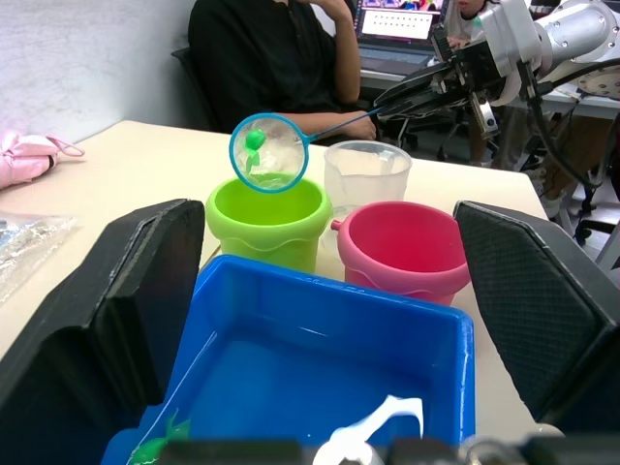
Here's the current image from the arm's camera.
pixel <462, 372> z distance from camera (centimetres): 21.7
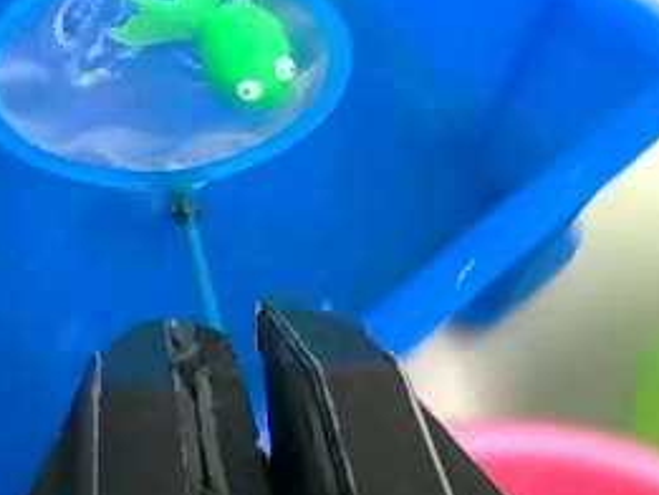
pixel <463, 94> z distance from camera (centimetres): 26.0
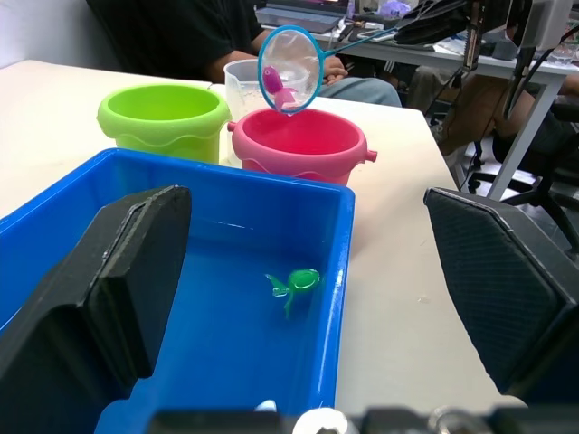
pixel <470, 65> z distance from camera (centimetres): 35.4
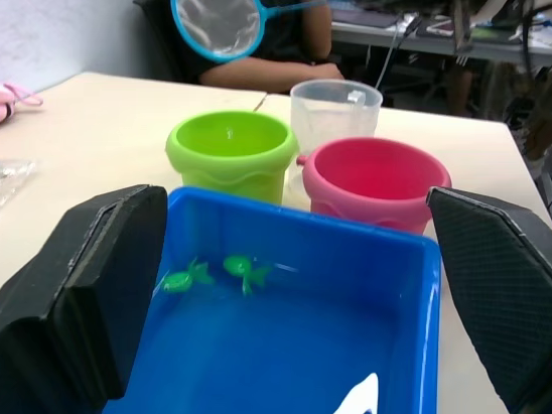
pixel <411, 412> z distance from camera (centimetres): 17.0
